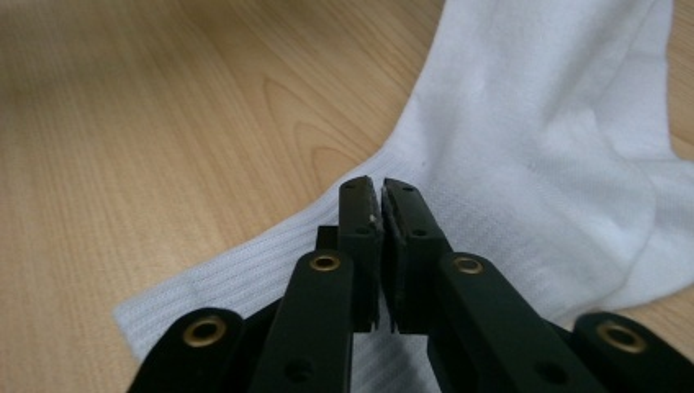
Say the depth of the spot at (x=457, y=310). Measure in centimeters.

6.3 centimeters

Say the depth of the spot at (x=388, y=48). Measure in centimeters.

16.5 centimeters

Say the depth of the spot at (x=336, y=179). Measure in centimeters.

13.0 centimeters

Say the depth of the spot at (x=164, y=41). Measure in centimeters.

17.6 centimeters

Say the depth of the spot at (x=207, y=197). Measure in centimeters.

13.0 centimeters

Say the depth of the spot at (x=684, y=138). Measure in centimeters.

13.1 centimeters

